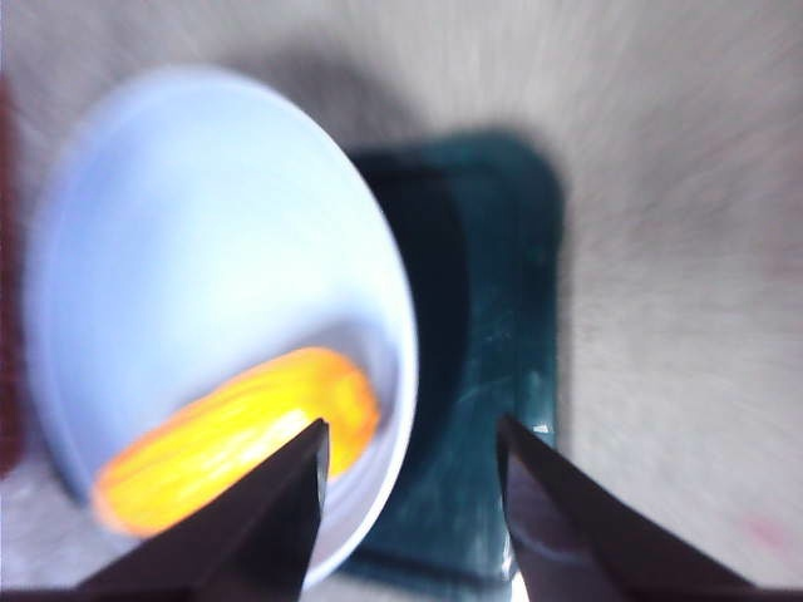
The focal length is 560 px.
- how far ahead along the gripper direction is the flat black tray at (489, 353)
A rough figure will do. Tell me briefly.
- 7 centimetres ahead.
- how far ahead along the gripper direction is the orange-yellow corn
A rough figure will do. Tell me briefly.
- 5 centimetres ahead.
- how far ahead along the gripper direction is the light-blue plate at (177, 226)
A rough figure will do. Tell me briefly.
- 14 centimetres ahead.
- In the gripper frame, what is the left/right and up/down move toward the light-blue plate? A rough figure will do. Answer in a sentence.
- It needs 10 centimetres left and 1 centimetre up.
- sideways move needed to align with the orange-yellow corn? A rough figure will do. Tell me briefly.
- Should be 6 centimetres left.
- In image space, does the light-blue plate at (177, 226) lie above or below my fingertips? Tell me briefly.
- In the shot, the light-blue plate at (177, 226) is above the fingertips.
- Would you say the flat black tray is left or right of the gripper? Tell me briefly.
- Right, no doubt.
